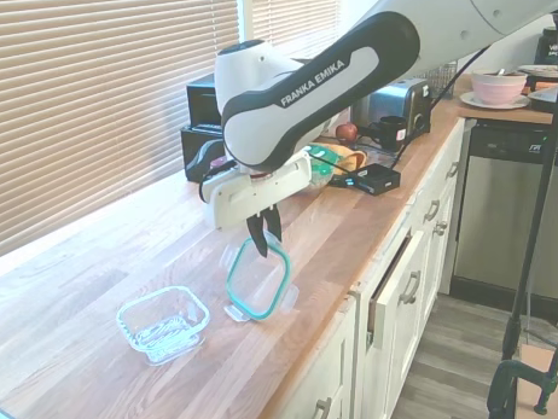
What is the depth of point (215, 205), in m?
0.694
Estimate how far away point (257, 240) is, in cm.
80.0
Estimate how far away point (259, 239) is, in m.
0.792
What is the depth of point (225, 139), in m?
0.568
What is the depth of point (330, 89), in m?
0.479
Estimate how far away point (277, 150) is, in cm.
53.9
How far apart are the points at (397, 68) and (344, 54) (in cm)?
5.1
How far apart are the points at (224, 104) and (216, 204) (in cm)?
14.3
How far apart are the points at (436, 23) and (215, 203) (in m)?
0.378
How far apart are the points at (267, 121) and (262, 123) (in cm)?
0.6
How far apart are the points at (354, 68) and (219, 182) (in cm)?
29.2
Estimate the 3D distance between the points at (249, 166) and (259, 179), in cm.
14.9
